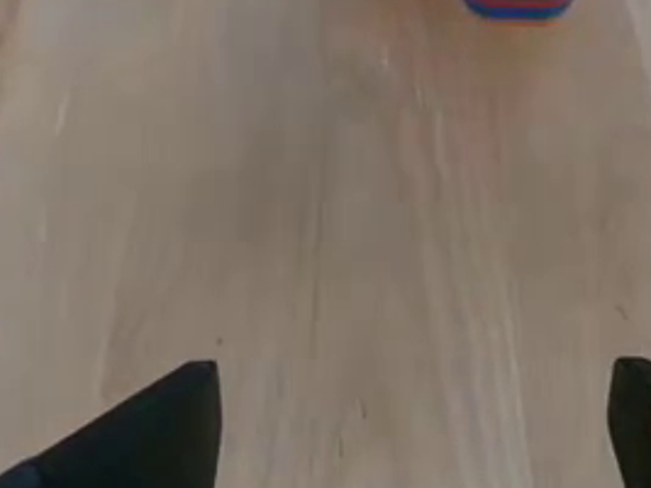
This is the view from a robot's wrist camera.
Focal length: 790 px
- Find the distance between pixel 396,230 and the camera.
- The camera's distance to pixel 396,230 comes out to 0.194 m.
- I need to know which is nearer the camera, pixel 510,181 or pixel 415,408.
- In the comparison between pixel 510,181 and pixel 415,408, the closer to the camera is pixel 415,408.
- Compute the depth of pixel 335,106 in camera coordinates.
- Along the camera's viewing axis, pixel 335,106 is 0.215 m out.
